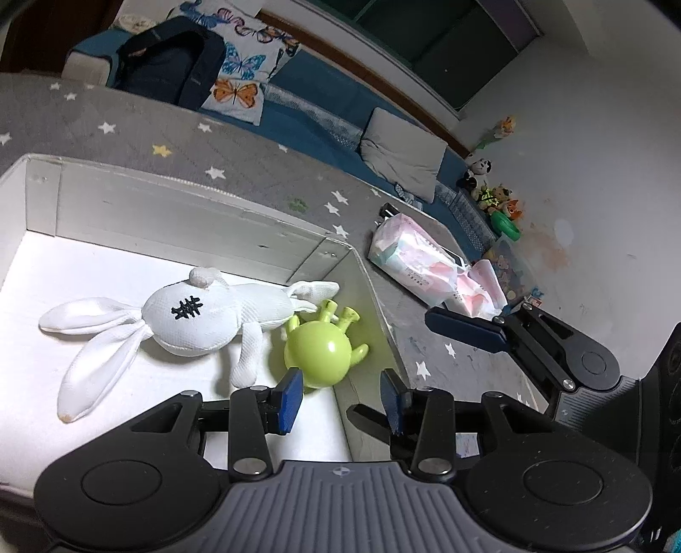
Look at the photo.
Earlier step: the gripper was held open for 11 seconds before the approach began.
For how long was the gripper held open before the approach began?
The gripper was held open for 11 seconds.
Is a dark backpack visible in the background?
Yes, it is visible.
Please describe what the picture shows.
A black gripper is positioned near an open white box holding a white plush rabbit and a round green toy, with a blue sofa in the background.
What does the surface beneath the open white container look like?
The surface is covered with a grey cloth decorated with stars.
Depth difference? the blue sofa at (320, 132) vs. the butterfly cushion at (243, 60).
Roughly 50.6cm farther from the camera.
